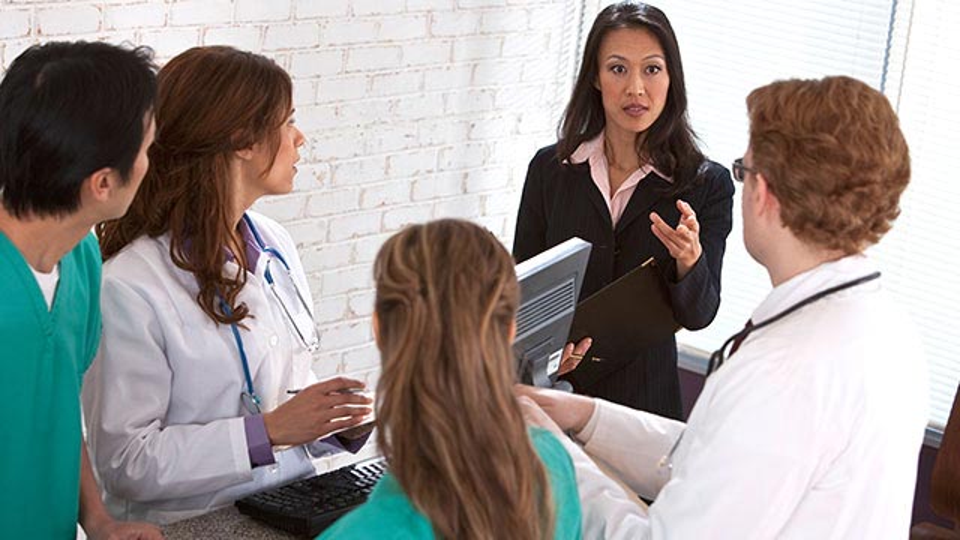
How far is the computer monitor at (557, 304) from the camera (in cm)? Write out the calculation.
Edge pixels: (566, 240), (545, 387)
Real span ≈ 24.7 cm
Span in pixels = √((566 - 545)² + (387 - 240)²) = 148 px
Focal length ≈ 1490 px
Distance = focal length · real span / span in pixels = 1490 · 24.7 / 148 = 248.7 cm
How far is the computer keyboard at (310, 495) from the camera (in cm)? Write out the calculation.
Edge pixels: (237, 509), (384, 464)
Real span ≈ 25.3 cm
Span in pixels = √((384 - 237)² + (509 - 464)²) = 154 px
Distance = focal length · real span / span in pixels = 1490 · 25.3 / 154 = 244.8 cm
